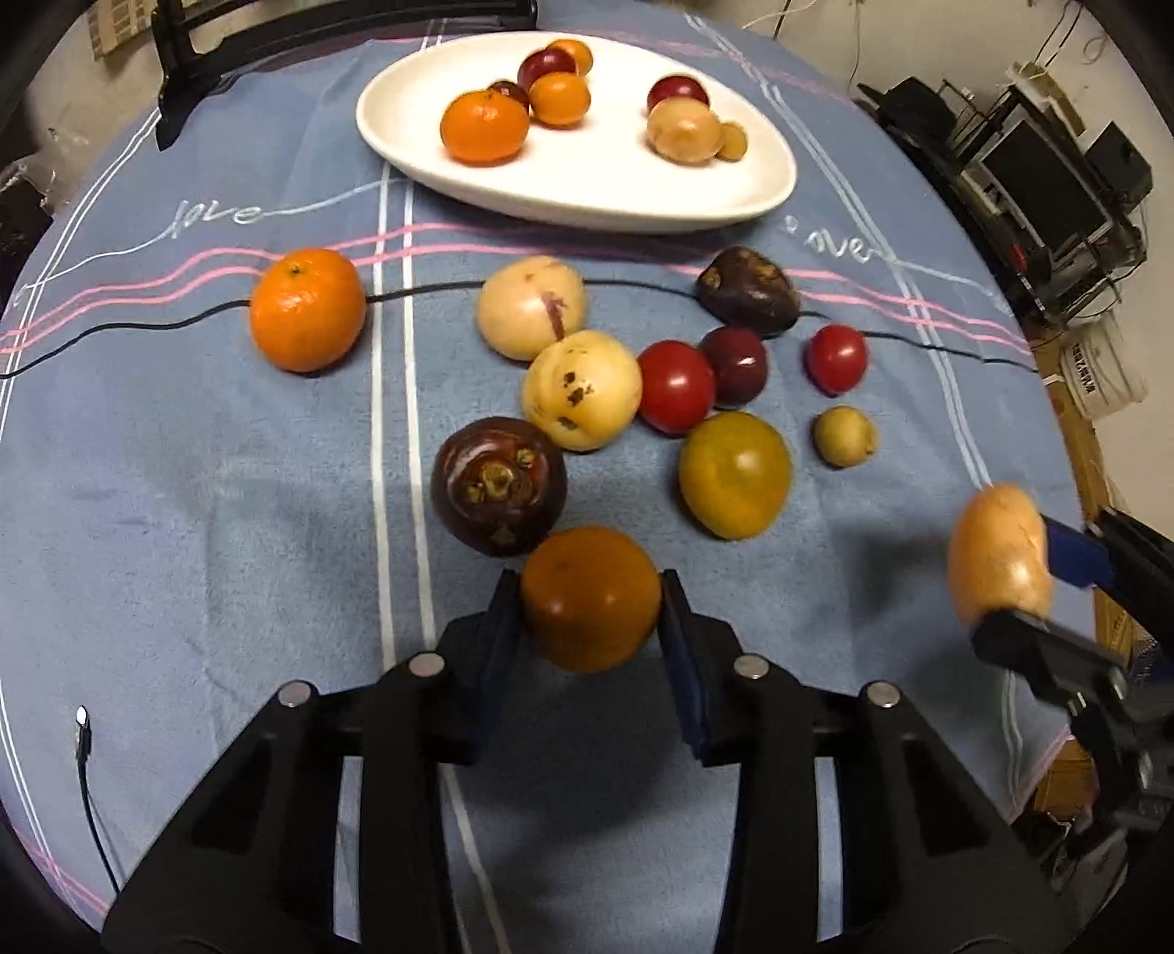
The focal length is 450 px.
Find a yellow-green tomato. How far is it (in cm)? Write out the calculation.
Location: (734, 474)
Opposite edges: (735, 412), (735, 540)
Apparent size = 540 - 412 = 128 px
True size ≈ 4.1 cm
Distance = focal length * true size / apparent size = 450 * 4.1 / 128 = 14.4 cm
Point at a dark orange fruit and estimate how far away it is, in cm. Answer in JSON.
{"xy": [591, 599], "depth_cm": 10.0}
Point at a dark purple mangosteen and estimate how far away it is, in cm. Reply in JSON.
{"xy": [500, 485], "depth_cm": 12.8}
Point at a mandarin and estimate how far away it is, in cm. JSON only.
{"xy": [309, 309], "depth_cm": 12.2}
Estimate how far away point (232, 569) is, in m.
0.11
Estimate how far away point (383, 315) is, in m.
0.16
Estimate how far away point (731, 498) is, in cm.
13.2
